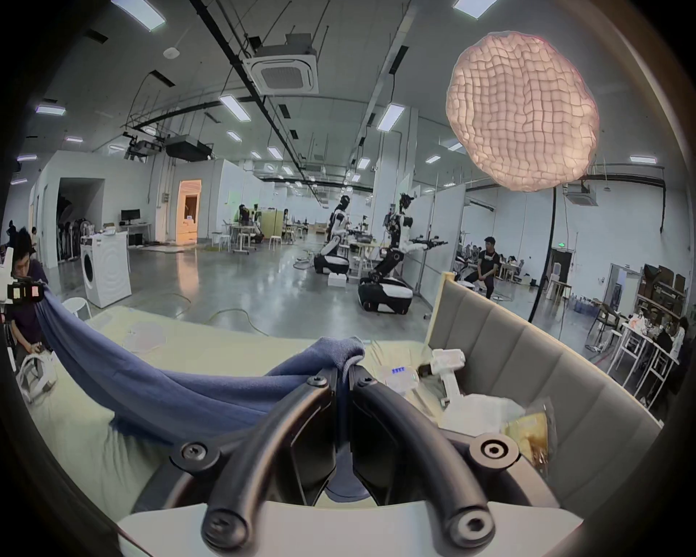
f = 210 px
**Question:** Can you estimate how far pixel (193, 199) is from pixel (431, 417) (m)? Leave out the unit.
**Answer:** 8.41

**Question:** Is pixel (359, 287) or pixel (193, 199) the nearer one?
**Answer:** pixel (359, 287)

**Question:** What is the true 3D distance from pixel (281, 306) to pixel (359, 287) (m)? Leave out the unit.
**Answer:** 1.03

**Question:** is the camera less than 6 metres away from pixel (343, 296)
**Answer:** yes

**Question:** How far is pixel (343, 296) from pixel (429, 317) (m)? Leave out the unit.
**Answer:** 1.24

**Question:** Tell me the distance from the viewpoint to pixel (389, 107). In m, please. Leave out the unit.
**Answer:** 2.85

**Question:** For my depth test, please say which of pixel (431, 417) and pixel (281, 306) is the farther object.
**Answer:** pixel (281, 306)

